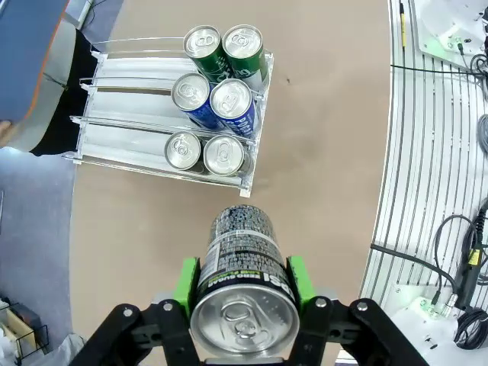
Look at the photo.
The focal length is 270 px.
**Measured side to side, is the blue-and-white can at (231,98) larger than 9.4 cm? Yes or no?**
No.

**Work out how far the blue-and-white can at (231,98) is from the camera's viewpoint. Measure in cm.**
32.3 cm.

